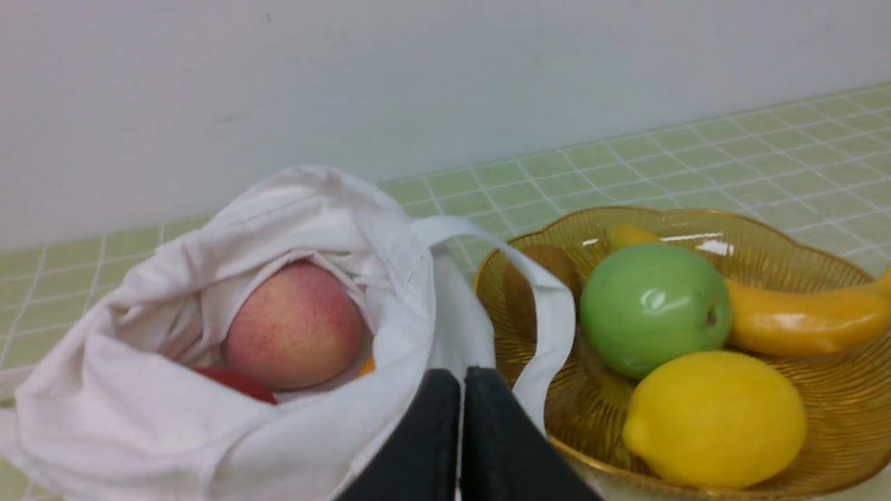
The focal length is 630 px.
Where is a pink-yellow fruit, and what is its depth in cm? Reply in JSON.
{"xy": [294, 325], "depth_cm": 34.1}
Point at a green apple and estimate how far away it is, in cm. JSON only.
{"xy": [653, 308], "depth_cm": 32.8}
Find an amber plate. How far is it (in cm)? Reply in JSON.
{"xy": [846, 411], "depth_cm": 33.7}
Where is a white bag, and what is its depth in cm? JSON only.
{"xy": [138, 425], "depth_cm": 23.2}
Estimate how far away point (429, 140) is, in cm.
60.2
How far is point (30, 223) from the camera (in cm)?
53.6
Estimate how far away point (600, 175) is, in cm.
58.7
